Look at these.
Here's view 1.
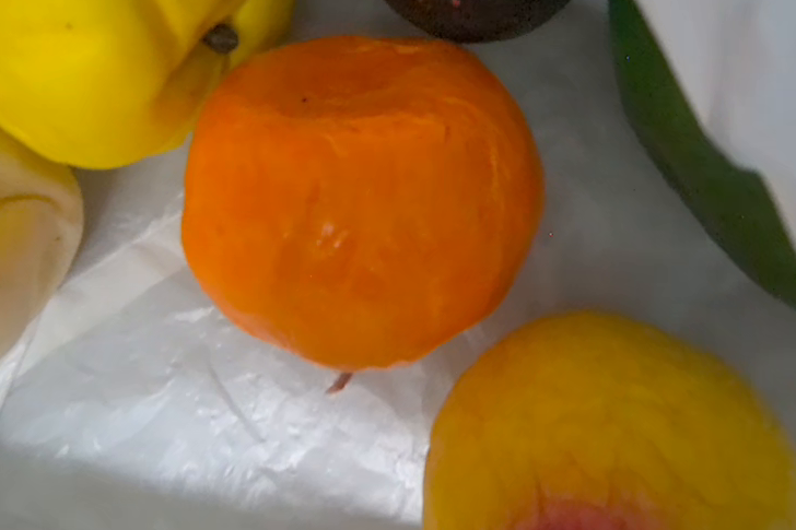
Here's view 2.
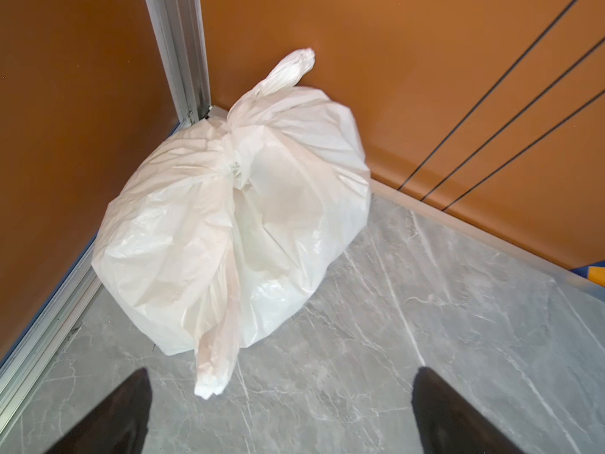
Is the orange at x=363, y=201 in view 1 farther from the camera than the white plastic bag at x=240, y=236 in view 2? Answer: no
